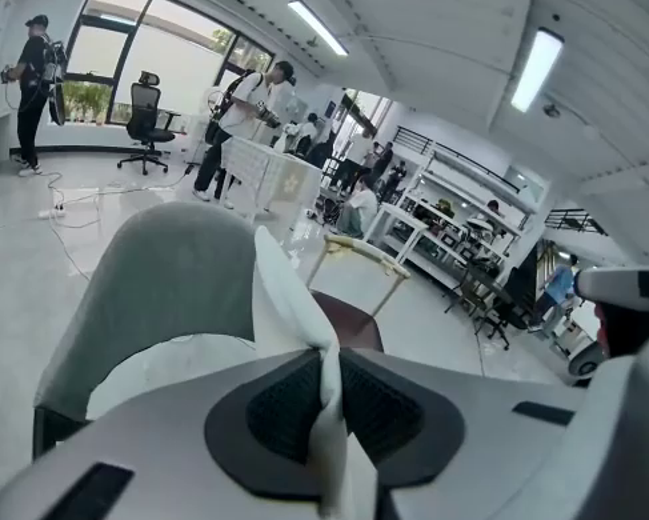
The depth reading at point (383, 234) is 322cm.
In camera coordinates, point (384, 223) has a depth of 317cm.
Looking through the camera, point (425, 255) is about 345cm away.
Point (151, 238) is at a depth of 25cm.
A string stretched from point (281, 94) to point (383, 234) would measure 323cm.
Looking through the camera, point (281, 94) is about 309cm away.
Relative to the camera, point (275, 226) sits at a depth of 224cm.
